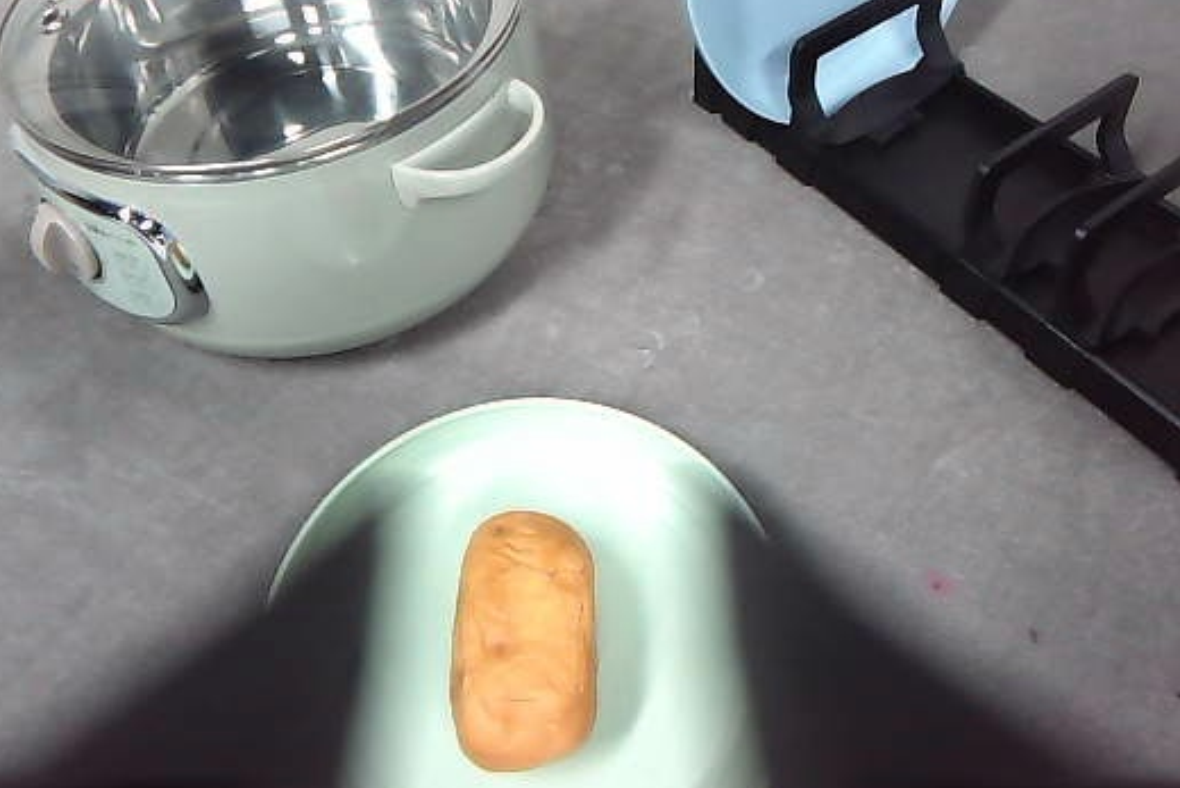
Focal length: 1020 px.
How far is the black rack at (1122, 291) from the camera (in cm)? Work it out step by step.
Real size ≈ 13.4 cm
Edge pixels: (962, 307), (1139, 81)
Size in pixels = √((1139 - 962)² + (307 - 81)²) = 287 px
Depth = focal length × real size / size in pixels = 1020 × 13.4 / 287 = 47.6 cm
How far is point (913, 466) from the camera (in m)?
0.445
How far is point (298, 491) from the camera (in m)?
0.459
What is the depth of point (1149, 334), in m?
0.466
